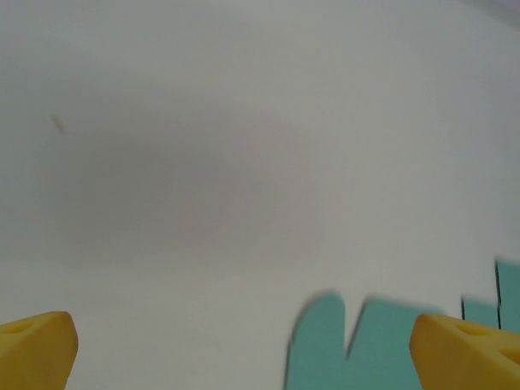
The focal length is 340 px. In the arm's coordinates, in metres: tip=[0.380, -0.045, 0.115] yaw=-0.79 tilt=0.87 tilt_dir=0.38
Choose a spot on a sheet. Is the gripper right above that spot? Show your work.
Sheet: at (357, 359)
Going straight down, the gripper lands at: (175, 323)
Offset right in the image ≈ 0.116 m
Offset up in the image ≈ -0.022 m
Image right, in the arm's axes = (cos(yaw), sin(yaw)) = (cos(-0.79), sin(-0.79)) = (0.704, -0.710)
Image up, in the arm's axes = (-sin(yaw), cos(yaw)) = (0.710, 0.704)
Move = offset right × image right + offset up × image up = 0.116 × (0.704, -0.710) + (-0.022) × (0.710, 0.704) = (0.066, -0.098) m
Goal = tip + move = (0.380, -0.045) + (0.066, -0.098) = (0.446, -0.143) m
Length of the move = √(0.066² + (-0.098)²) = 0.118 m
Lined up (within 0.02 m)? 0.118 ≥ 0.02, so no
